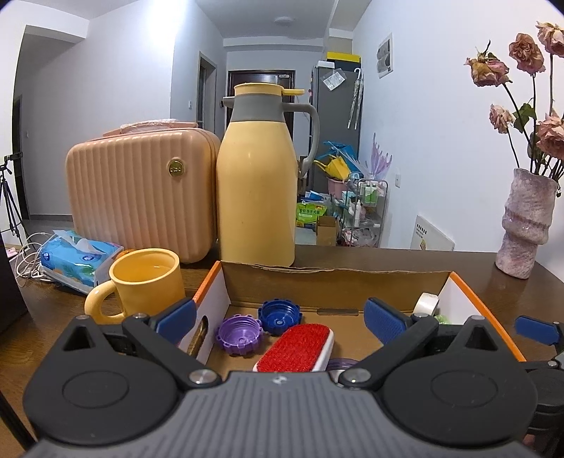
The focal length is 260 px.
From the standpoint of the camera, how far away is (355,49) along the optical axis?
8.794 feet

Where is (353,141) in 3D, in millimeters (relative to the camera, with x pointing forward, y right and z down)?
(2775, 821, -1062)

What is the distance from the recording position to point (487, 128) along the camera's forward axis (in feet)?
2.452

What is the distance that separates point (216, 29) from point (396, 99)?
126.94 inches

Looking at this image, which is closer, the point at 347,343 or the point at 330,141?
the point at 347,343

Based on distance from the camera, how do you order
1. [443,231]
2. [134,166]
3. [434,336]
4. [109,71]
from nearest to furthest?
[434,336], [134,166], [443,231], [109,71]

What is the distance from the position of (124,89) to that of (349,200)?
2611mm

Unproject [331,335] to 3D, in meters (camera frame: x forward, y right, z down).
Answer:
(0.261, 0.054, 0.107)

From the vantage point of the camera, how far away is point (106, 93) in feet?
7.066

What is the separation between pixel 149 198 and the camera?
1.296ft

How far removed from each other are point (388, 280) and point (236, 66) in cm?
480.8

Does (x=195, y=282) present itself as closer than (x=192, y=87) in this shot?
Yes

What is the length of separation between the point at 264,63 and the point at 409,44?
10.971 feet

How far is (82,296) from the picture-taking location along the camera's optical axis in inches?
13.11

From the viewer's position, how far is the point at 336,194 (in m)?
2.612

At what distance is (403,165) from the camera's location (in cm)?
162.2

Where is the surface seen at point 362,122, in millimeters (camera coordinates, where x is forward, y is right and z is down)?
(2606, 891, -1236)

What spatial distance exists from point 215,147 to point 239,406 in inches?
17.05

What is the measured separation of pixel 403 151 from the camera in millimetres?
1619

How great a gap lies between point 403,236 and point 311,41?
382.0 centimetres

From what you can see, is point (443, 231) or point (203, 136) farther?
point (443, 231)

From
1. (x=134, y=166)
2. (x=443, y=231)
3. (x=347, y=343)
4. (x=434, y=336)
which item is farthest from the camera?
(x=443, y=231)

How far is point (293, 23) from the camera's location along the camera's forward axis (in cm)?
298.3
